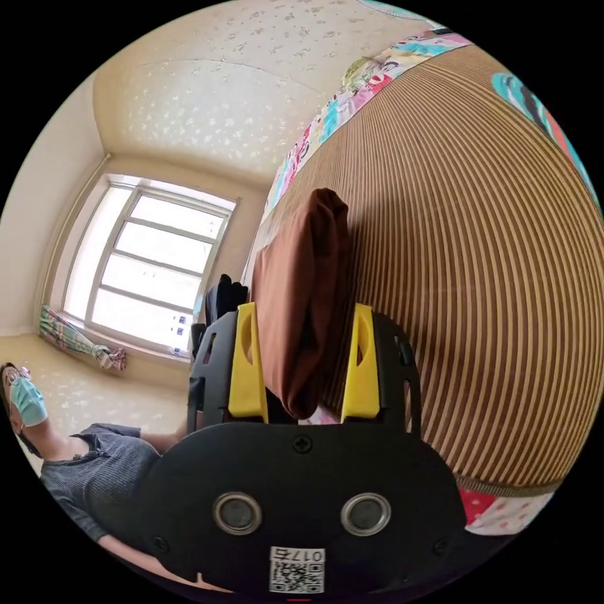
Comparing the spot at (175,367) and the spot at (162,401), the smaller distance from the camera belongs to the spot at (162,401).
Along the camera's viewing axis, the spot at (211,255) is 1.72 m out.
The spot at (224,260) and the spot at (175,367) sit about 1.21 m from each other.
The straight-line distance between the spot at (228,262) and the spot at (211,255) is 0.25 m.
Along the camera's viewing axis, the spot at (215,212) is 1.76 m out.
